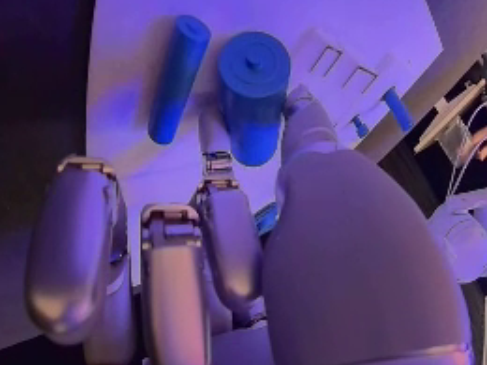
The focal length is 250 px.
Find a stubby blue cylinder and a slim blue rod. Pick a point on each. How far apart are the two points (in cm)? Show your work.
Stubby blue cylinder: at (253, 88), depth ≈ 10.4 cm
Slim blue rod: at (177, 75), depth ≈ 9.2 cm
Offset in the image plane ≈ 3.0 cm
Depth offset = 10.4 - 9.2 = 1.2 cm
Total distance = sqrt(offset in the image plane^2 + depth offset^2) = sqrt(3.0^2 + 1.2^2) = 3.2 cm
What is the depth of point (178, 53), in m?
0.09
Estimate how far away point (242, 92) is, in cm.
10.3
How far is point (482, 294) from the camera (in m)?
2.25
